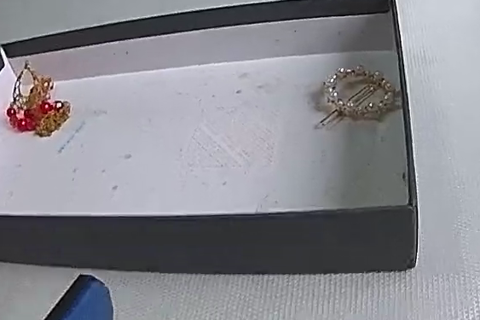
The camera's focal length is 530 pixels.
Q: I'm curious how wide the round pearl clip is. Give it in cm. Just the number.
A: 4.1
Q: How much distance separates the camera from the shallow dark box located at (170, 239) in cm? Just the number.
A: 20.2
